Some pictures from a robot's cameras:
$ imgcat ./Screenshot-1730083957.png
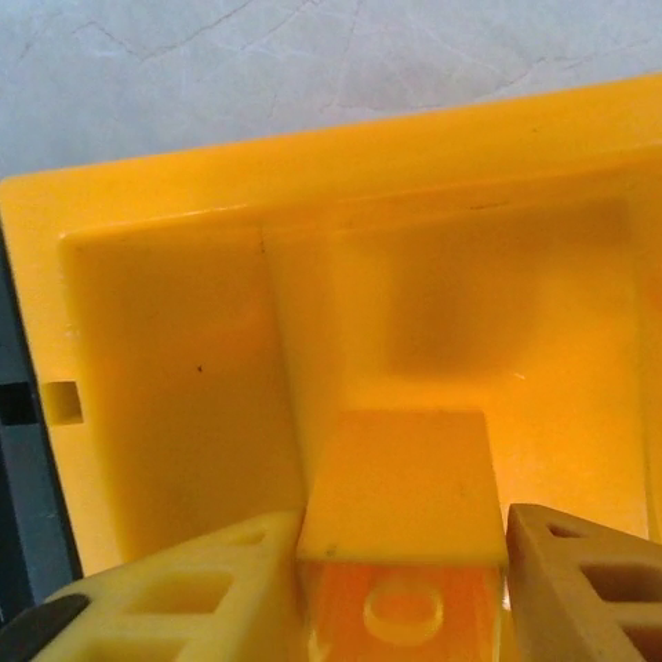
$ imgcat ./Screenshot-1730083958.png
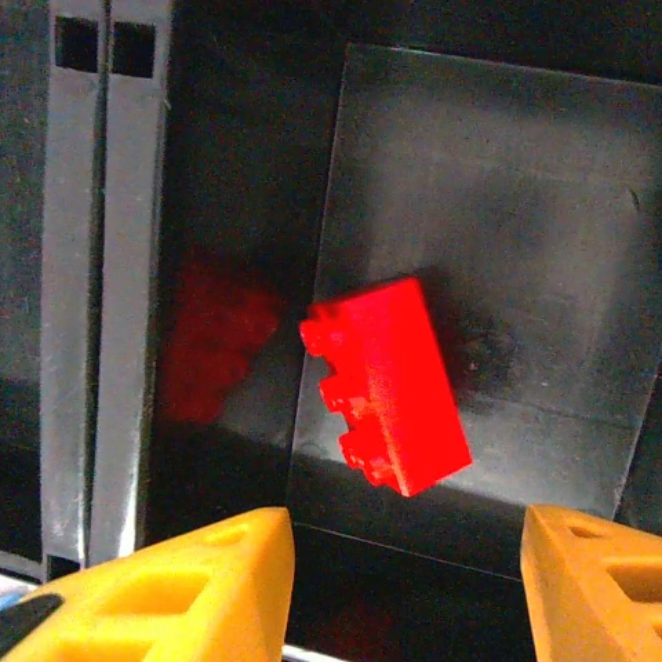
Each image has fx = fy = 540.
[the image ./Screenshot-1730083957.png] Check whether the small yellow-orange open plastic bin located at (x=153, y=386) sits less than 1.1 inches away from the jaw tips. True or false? false
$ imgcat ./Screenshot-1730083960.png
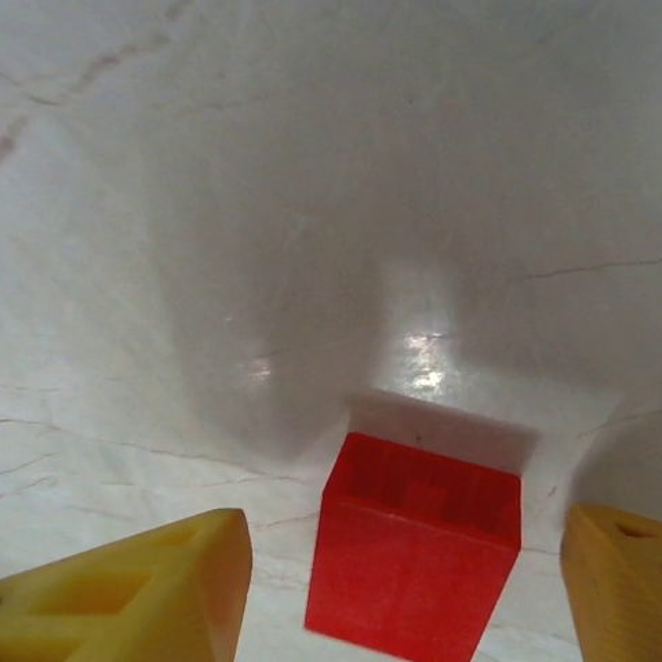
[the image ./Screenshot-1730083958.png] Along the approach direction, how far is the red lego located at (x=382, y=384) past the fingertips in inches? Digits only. 1.6
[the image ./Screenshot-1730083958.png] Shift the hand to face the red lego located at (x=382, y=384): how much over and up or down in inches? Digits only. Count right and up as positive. -0.2, 0.2
